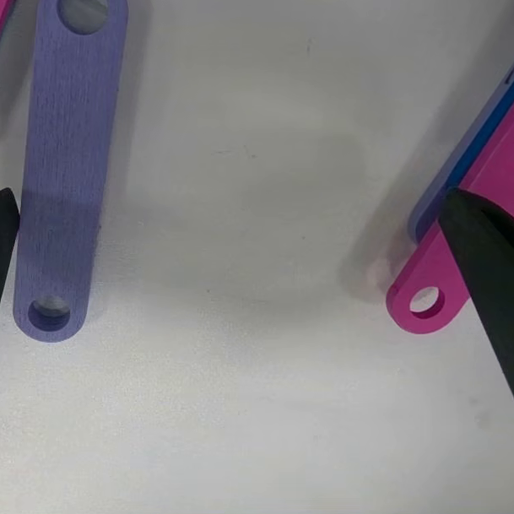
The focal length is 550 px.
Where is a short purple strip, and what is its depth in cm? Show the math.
Position in the image: (67, 157)
Endpoints: (25, 147), (108, 157)
Span in pixels = sqrt((108 - 25)^2 + (157 - 147)^2) = 84 px
Actual span: about 1.8 cm
Distance = focal length * actual span / span in pixels = 550 * 1.8 / 84 = 11.8 cm
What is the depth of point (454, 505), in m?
0.187
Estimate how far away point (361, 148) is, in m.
0.134
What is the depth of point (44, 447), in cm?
15.7
